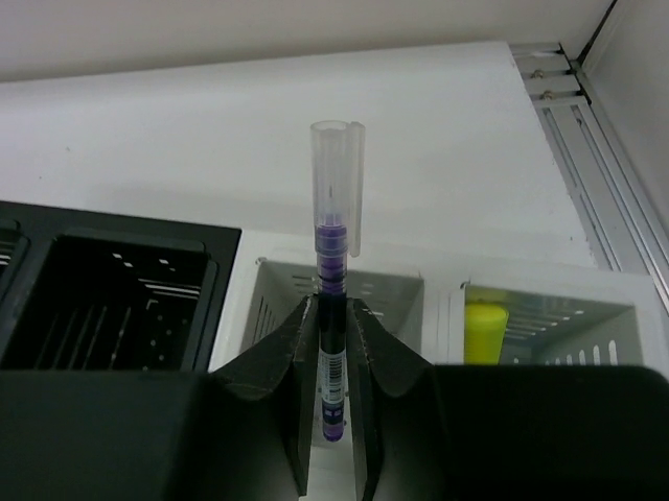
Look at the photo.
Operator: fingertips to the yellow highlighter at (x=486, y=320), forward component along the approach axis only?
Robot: approximately 0.7 inches
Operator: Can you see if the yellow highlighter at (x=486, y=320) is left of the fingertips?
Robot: nope
